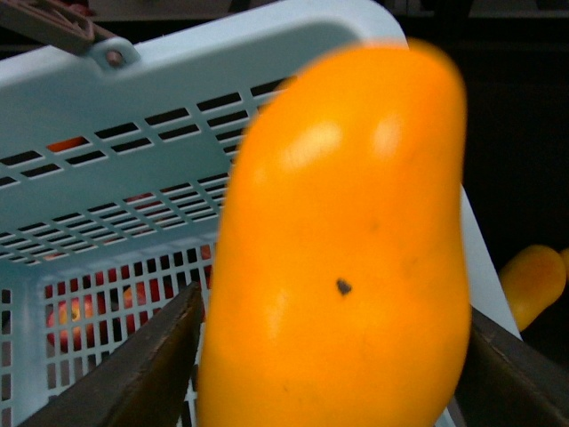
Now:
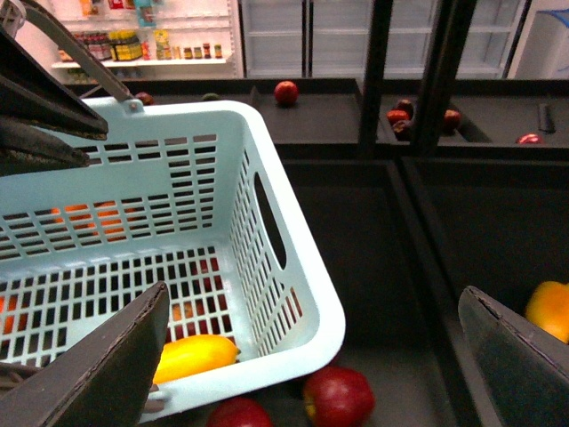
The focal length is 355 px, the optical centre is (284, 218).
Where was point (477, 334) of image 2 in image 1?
on the gripper
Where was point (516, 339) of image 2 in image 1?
on the gripper
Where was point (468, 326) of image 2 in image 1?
on the gripper
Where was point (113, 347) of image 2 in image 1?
on the gripper
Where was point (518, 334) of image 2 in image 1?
on the gripper
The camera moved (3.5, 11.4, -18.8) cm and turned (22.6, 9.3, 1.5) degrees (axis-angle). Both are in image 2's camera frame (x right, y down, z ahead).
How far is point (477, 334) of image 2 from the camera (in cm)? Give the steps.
Match in image 1: it moves with the camera, so can't triangulate
Depth: about 9.1 cm
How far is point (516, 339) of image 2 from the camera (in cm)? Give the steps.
Match in image 1: it moves with the camera, so can't triangulate
Depth: about 7.7 cm
